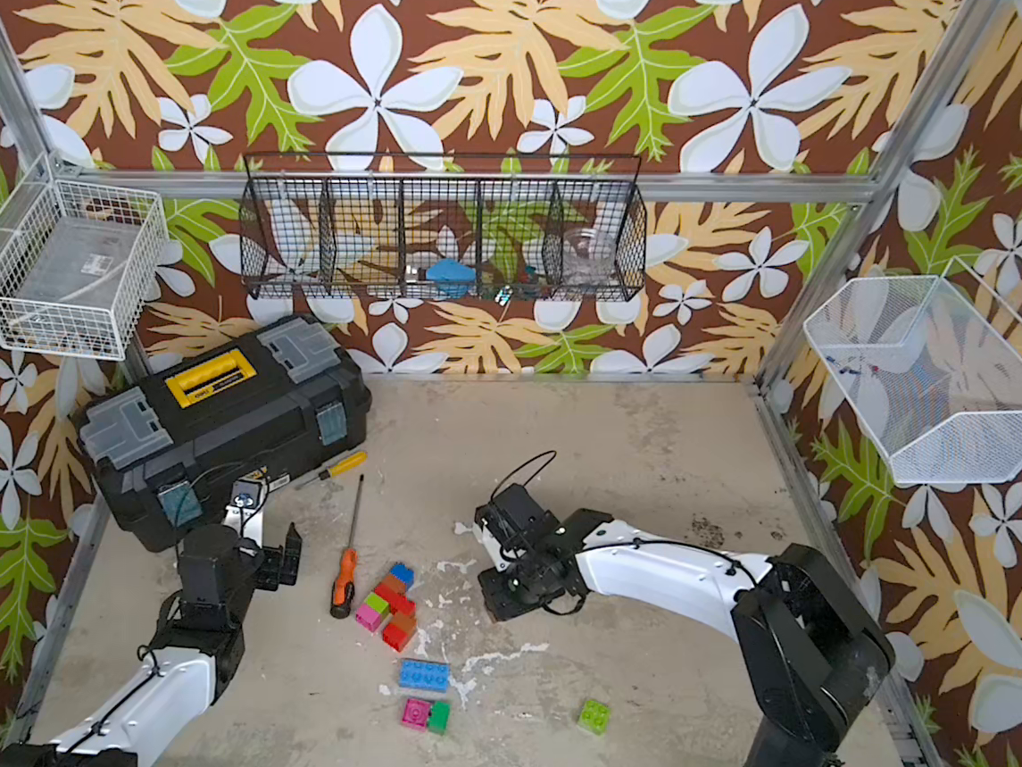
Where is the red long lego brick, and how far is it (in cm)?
(397, 601), 92.3 cm
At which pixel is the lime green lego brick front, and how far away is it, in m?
(595, 717), 0.837 m
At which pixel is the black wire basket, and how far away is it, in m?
(445, 228), 1.021 m
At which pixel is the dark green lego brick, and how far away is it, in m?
(438, 716), 0.828 m
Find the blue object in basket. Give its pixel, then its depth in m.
(452, 278), 0.962 m
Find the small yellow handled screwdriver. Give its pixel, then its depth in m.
(339, 468), 1.089 m
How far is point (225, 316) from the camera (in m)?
1.170
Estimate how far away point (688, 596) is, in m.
0.555
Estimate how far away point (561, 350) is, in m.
1.227
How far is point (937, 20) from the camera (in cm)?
80.3
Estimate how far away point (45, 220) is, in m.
0.896
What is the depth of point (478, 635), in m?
0.920
